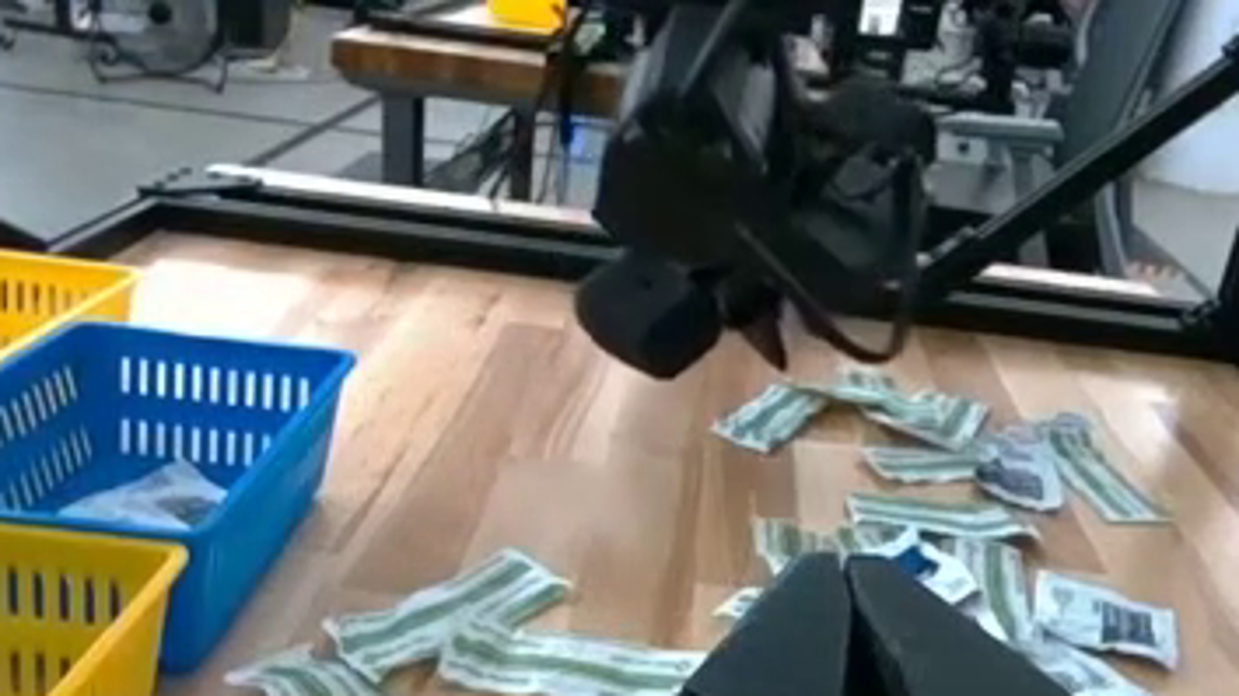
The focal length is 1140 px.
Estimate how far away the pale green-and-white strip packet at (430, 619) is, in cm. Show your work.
Real size: about 8.1 cm
Endpoints: (341, 654), (547, 574)
Size in pixels = sqrt((547 - 341)^2 + (654 - 574)^2) = 221 px
Distance from the camera = focal length * real size / size in pixels = 1140 * 8.1 / 221 = 41.8 cm
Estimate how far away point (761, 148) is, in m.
0.40
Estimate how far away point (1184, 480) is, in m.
0.58
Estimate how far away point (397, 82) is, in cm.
167.1
